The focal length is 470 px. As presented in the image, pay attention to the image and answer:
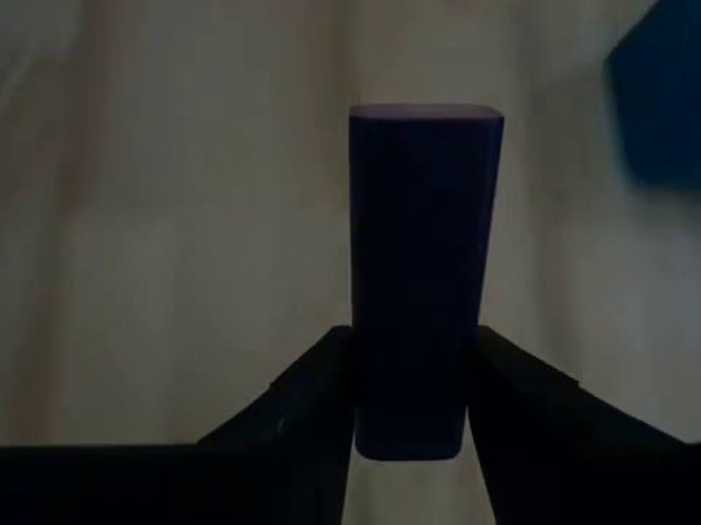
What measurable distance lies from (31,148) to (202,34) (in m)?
0.099

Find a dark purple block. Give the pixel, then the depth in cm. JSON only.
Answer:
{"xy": [422, 277], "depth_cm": 8.9}

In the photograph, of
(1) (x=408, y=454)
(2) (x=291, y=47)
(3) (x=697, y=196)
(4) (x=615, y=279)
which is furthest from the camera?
(3) (x=697, y=196)

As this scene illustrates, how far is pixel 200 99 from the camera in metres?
0.236

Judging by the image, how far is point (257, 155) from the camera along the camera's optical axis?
0.785 ft

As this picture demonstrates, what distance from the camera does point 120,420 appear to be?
0.196 metres

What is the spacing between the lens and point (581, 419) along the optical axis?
63 millimetres

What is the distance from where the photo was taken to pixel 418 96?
0.279 metres

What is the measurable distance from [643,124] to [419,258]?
0.990 feet

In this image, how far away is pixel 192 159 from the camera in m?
0.228

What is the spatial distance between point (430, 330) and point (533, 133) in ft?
0.833

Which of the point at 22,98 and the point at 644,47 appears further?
the point at 644,47

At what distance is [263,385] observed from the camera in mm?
217

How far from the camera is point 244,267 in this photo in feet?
0.739

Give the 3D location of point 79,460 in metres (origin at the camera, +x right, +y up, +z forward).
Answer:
(-0.020, -0.015, 0.036)

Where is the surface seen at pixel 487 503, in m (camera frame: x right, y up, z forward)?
(0.070, -0.124, 0.239)

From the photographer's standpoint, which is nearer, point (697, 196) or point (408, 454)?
point (408, 454)

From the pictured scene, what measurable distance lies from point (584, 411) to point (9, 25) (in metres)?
0.270
